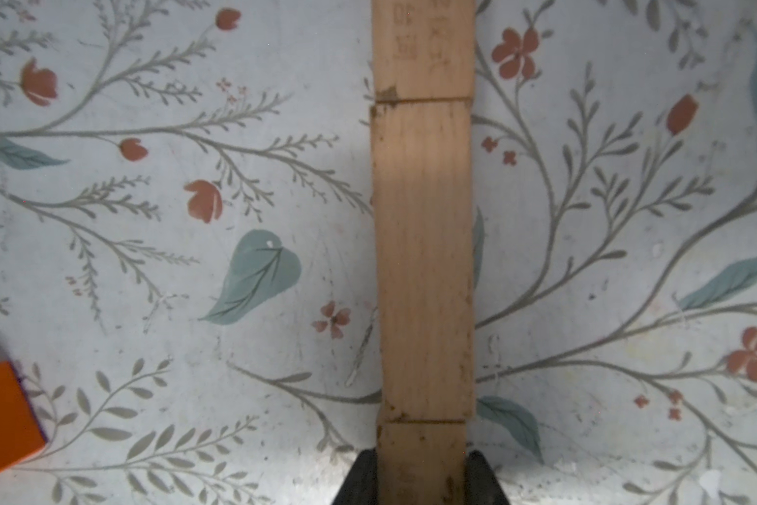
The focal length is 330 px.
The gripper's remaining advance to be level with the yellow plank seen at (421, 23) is 32 mm.
